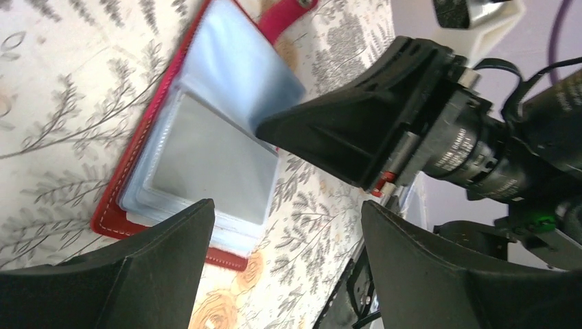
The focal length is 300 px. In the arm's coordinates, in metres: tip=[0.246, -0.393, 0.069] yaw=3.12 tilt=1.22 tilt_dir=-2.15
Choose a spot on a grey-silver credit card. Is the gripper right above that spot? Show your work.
Grey-silver credit card: pixel (206, 161)
Going straight down, the gripper lands at: (222, 201)
Gap right in the image ≈ -0.012 m
Gap up in the image ≈ 0.023 m
Image right, in the arm's axes = (cos(yaw), sin(yaw)) = (cos(3.12), sin(3.12)) = (-1.000, 0.022)
Image up, in the arm's axes = (-sin(yaw), cos(yaw)) = (-0.022, -1.000)
Move = gap right × image right + gap up × image up = -0.012 × (-1.000, 0.022) + 0.023 × (-0.022, -1.000) = (0.011, -0.023) m
Goal = tip + move = (0.246, -0.393) + (0.011, -0.023) = (0.257, -0.416) m
Distance to move = √(0.011² + (-0.023)²) = 0.025 m
Lined up (within 0.02 m)? 0.025 ≥ 0.02, so no
